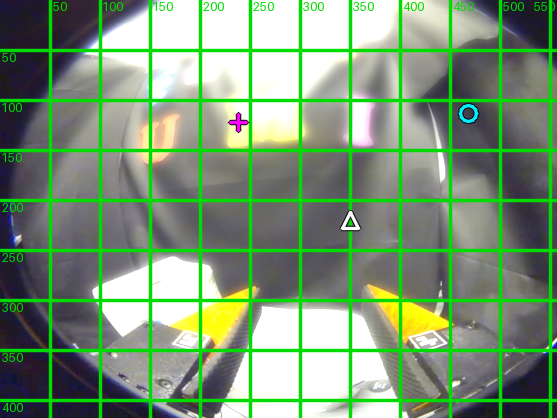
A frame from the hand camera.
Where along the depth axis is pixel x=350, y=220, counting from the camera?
97.7 cm.
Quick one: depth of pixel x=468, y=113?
38.2 cm.
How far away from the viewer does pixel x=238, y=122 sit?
96.2 cm.
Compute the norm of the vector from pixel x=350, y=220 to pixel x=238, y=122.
83.1 cm.
